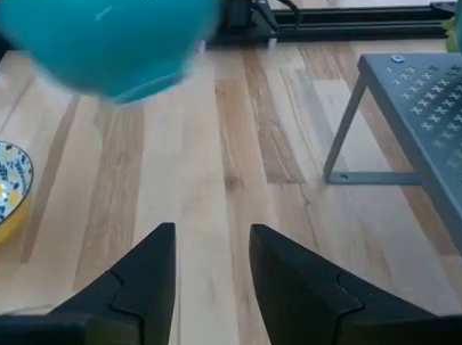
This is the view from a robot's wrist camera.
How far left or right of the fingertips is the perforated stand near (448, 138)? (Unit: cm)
15.0 centimeters to the right

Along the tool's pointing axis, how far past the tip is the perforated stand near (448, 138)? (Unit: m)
0.115 meters

